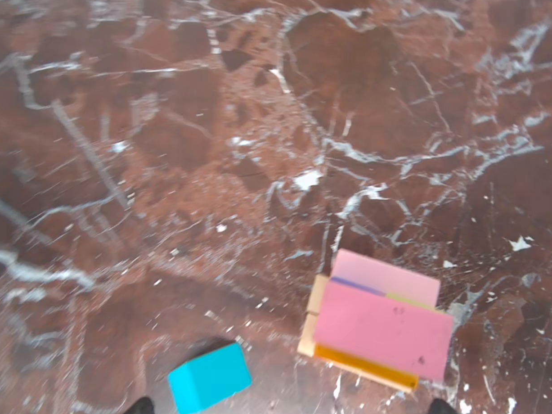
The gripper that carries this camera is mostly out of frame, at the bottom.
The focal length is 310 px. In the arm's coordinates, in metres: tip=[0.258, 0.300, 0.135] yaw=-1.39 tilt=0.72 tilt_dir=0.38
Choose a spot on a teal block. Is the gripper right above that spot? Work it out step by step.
Teal block: pixel (209, 377)
Going straight down, the gripper lands at: (315, 358)
Gap right in the picture ≈ -0.069 m
Gap up in the picture ≈ -0.010 m
Picture right, in the arm's axes = (cos(yaw), sin(yaw)) = (cos(-1.39), sin(-1.39)) = (0.180, -0.984)
Picture up, in the arm's axes = (-sin(yaw), cos(yaw)) = (0.984, 0.180)
Move = gap right × picture right + gap up × picture up = -0.069 × (0.180, -0.984) + (-0.010) × (0.984, 0.180) = (-0.022, 0.066) m
Goal = tip + move = (0.258, 0.300) + (-0.022, 0.066) = (0.236, 0.366) m
Distance to move = √((-0.022)² + 0.066²) = 0.070 m
Lined up (within 0.02 m)? 0.070 ≥ 0.02, so no
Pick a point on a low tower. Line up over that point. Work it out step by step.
Low tower: pixel (375, 312)
Going straight down, the gripper lands at: (315, 358)
Gap right in the picture ≈ 0.035 m
Gap up in the picture ≈ 0.028 m
Picture right, in the arm's axes = (cos(yaw), sin(yaw)) = (cos(-1.39), sin(-1.39)) = (0.180, -0.984)
Picture up, in the arm's axes = (-sin(yaw), cos(yaw)) = (0.984, 0.180)
Move = gap right × picture right + gap up × picture up = 0.035 × (0.180, -0.984) + 0.028 × (0.984, 0.180) = (0.034, -0.029) m
Goal = tip + move = (0.258, 0.300) + (0.034, -0.029) = (0.292, 0.271) m
Distance to move = √(0.034² + (-0.029)²) = 0.045 m
Lined up before the move (within 0.02 m)? 0.045 ≥ 0.02, so no
